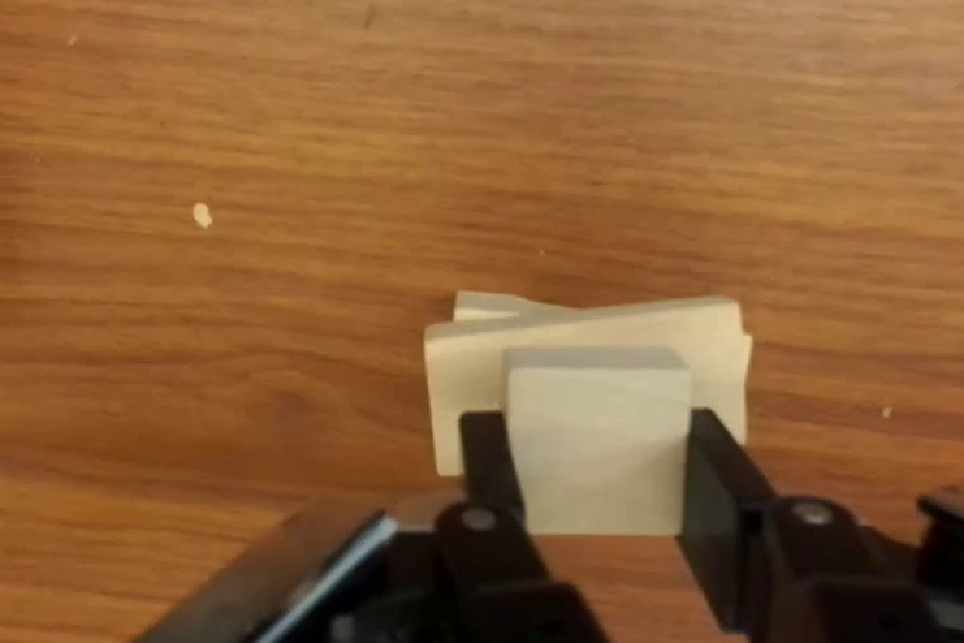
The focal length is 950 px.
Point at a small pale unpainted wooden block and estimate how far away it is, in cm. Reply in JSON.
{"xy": [599, 400], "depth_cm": 16.0}
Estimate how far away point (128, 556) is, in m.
0.246
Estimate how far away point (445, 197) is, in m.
0.223
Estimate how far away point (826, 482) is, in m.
0.232
